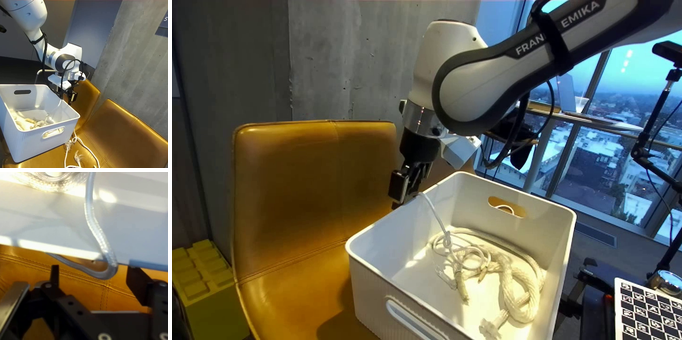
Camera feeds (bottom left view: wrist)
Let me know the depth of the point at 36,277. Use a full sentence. The distance from the camera to the point at 36,277 comes out to 10.9 inches.
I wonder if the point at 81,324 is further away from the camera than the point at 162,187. nope
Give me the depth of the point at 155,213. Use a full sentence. The camera is separated from the point at 155,213 by 10.2 inches.
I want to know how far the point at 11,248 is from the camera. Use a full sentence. From the viewpoint of this photo, the point at 11,248 is 11.0 inches away.
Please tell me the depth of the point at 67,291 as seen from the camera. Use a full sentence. The range from the camera to the point at 67,291 is 11.3 inches.
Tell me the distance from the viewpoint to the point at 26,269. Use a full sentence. The point at 26,269 sits 10.9 inches from the camera.
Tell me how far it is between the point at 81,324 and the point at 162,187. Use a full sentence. The point at 162,187 lies at a distance from the point at 81,324 of about 9.8 inches.
